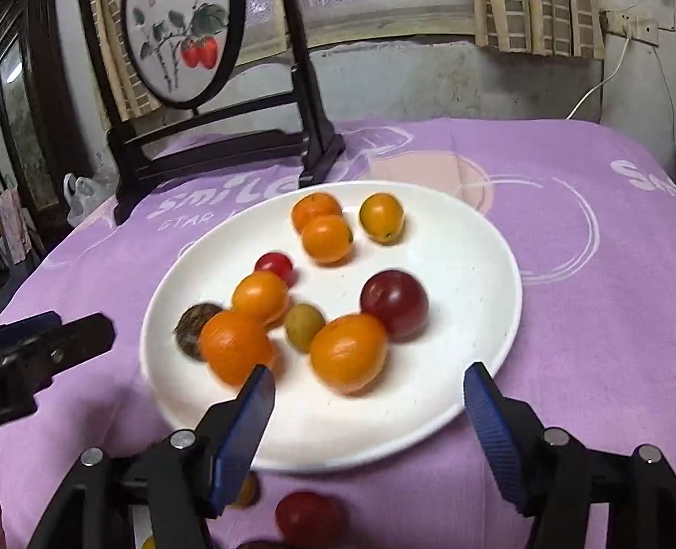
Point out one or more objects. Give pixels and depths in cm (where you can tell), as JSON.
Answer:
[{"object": "desk", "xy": [629, 307], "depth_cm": 16.7}, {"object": "wall socket", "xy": [632, 27]}]

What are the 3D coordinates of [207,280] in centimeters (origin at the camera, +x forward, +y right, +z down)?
(27.6, -10.9, 0.5)

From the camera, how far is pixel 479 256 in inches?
8.80

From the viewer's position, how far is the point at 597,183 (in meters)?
0.266

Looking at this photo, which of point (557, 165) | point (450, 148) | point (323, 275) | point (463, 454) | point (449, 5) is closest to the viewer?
point (463, 454)

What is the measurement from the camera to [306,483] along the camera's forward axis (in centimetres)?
15.1

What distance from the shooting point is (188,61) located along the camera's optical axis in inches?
14.06

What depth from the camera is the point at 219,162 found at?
1.501 ft

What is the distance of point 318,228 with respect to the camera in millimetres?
255

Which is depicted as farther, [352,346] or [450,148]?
[450,148]

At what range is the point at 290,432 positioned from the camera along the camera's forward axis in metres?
0.168

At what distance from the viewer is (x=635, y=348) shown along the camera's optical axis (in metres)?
0.146

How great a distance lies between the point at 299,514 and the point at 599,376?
0.168 metres

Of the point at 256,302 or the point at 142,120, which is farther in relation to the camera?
the point at 142,120

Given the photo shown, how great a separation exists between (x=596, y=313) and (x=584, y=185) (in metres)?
0.166

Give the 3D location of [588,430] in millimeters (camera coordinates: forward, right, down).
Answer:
(127, 123, 79)

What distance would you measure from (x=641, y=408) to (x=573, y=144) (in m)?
0.348

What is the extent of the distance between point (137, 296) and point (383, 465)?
0.273 m
